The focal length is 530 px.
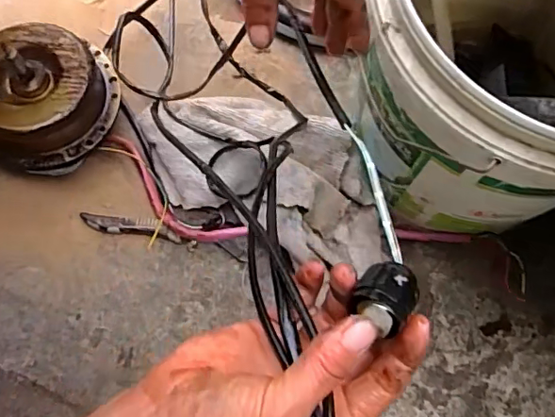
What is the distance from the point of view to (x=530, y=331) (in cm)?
53.3

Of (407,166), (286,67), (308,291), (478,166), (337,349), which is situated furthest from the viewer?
(286,67)

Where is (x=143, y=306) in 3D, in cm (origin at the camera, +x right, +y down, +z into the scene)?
(-13.1, 9.6, 52.0)

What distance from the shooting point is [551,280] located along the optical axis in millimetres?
553

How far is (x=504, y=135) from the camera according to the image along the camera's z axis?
1.041ft

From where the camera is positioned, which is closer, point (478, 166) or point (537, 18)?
point (478, 166)

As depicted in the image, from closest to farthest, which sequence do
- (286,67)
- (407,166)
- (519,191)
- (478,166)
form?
(478,166) < (519,191) < (407,166) < (286,67)

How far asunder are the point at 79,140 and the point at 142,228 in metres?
0.10

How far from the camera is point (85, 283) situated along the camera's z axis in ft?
1.72

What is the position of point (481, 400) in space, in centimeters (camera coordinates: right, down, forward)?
(19.6, 18.4, 51.0)

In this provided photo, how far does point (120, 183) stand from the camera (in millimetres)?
555

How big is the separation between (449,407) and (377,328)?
333 millimetres

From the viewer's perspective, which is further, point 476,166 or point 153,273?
point 153,273

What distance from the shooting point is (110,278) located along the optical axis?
527 mm

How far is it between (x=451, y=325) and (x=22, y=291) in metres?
0.42

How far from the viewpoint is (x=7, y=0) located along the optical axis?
61.8 centimetres

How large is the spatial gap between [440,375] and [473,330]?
5.7 cm

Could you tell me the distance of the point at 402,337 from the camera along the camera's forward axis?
0.25 metres

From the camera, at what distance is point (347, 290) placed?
0.808 ft

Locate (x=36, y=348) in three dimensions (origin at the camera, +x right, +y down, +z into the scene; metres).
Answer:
(-0.230, 0.133, 0.507)

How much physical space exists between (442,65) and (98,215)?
36.6 cm
